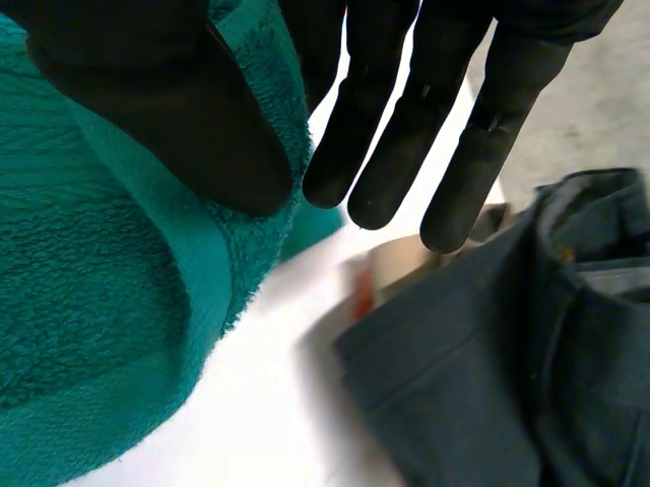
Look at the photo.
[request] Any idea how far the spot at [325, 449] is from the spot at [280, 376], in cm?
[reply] around 5.1 centimetres
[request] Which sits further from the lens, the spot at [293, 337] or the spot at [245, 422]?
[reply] the spot at [293, 337]
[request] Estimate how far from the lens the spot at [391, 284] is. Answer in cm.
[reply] around 21.1 centimetres
